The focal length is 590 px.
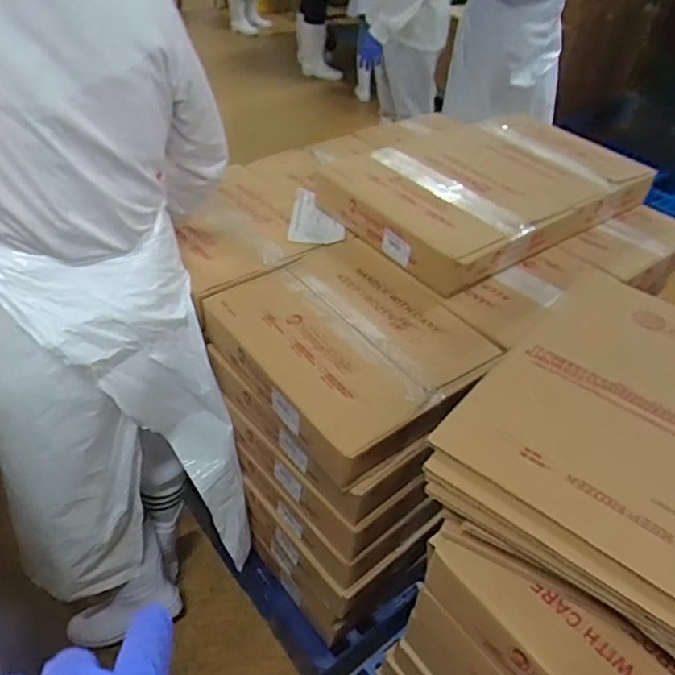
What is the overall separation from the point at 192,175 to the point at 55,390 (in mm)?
403

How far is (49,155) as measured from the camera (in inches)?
29.38

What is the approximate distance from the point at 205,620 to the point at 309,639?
299 millimetres

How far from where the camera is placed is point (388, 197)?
3.785ft

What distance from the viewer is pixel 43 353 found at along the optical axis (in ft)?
2.812

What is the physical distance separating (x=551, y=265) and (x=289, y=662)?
3.353 feet

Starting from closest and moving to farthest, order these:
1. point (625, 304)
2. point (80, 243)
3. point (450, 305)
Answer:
point (80, 243) → point (625, 304) → point (450, 305)

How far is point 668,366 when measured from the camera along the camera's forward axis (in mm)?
904

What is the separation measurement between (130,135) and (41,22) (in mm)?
162

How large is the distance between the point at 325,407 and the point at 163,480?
538 mm

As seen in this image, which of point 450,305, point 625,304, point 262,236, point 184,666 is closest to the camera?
point 625,304

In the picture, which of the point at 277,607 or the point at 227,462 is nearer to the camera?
the point at 227,462

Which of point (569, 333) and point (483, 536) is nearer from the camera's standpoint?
point (483, 536)

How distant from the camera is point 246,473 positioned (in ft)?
3.745

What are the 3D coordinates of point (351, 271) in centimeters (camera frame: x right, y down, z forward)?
(2.6, -12.2, 109.1)

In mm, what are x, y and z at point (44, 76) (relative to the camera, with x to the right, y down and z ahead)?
(-352, -314, 706)

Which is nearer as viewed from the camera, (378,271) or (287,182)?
(378,271)

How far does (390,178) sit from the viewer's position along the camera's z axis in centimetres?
118.7

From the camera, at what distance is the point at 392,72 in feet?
7.807

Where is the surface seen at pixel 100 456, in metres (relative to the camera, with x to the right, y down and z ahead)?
(-0.408, 0.204, 1.011)

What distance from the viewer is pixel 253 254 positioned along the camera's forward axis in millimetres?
1111

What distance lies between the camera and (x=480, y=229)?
1044mm

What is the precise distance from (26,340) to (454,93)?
2.278m
